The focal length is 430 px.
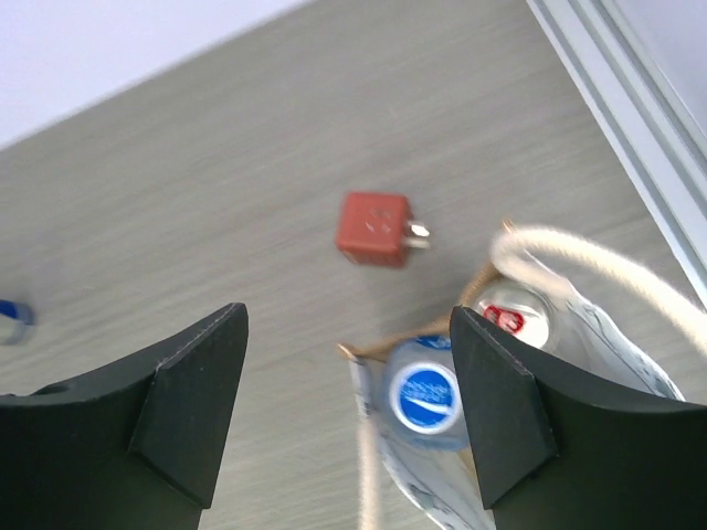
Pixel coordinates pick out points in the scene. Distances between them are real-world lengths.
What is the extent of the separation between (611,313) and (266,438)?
329mm

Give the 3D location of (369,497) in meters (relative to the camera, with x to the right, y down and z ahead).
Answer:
(0.012, 0.202, 0.373)

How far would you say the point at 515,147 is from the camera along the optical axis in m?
0.423

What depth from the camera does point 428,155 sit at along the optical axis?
0.444 metres

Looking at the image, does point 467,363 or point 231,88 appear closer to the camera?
point 467,363

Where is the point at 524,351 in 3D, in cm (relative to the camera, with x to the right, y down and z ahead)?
(4.0, 2.1, 10.2)

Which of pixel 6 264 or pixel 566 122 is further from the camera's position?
pixel 6 264

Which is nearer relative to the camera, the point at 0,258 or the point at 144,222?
the point at 144,222

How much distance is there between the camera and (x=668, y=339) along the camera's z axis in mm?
349

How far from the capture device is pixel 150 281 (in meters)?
0.488

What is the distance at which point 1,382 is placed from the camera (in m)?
0.502

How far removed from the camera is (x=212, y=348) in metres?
0.115

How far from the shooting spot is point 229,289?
0.460m

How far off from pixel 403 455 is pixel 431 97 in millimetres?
367

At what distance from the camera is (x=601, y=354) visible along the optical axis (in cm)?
26.3

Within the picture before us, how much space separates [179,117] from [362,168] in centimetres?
25.8

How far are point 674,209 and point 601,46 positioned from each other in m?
0.184

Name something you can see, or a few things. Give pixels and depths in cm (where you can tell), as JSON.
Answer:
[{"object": "bag", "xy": [424, 481], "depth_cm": 23.0}, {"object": "cream rope handle", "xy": [602, 260]}]
